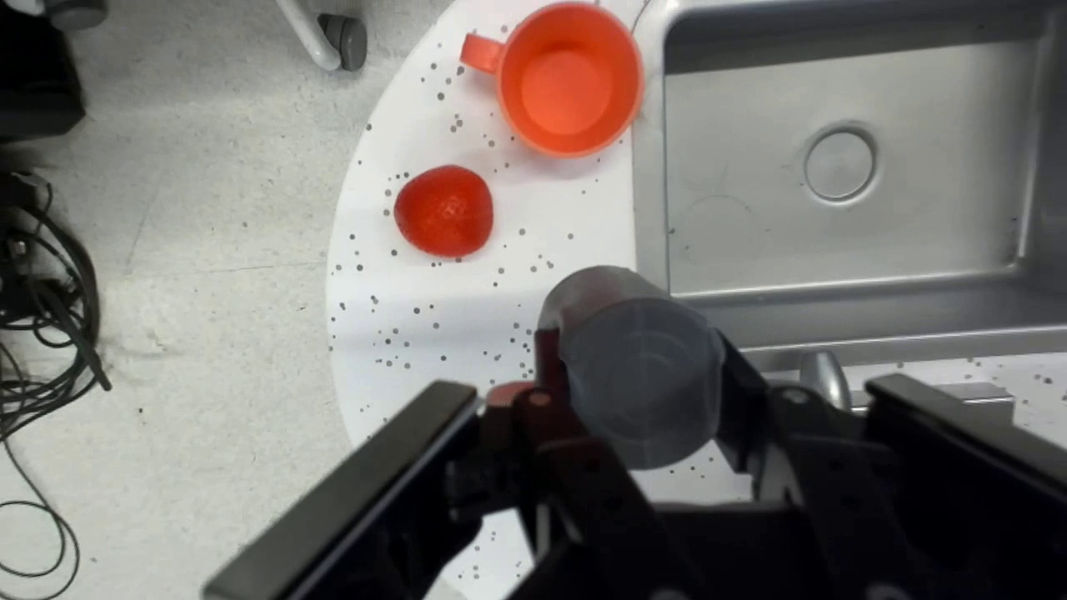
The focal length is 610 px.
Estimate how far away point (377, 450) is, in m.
0.105
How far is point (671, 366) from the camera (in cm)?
14.5
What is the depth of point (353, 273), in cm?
30.7
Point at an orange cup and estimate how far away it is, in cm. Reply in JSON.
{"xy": [569, 87], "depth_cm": 27.7}
